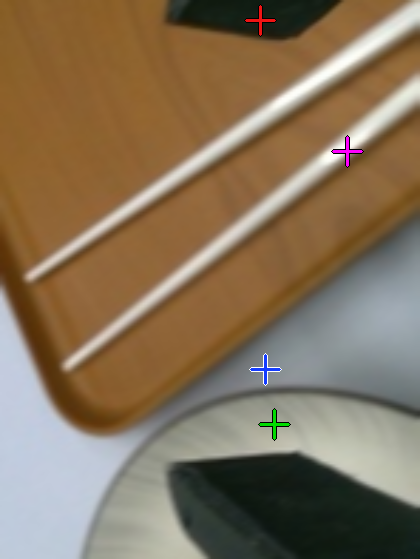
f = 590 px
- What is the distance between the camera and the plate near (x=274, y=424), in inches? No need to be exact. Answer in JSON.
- {"value_in": 7}
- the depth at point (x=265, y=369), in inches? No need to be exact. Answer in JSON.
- {"value_in": 8}
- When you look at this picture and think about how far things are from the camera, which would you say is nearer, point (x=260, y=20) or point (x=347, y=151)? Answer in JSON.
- {"value": "point (x=260, y=20)"}
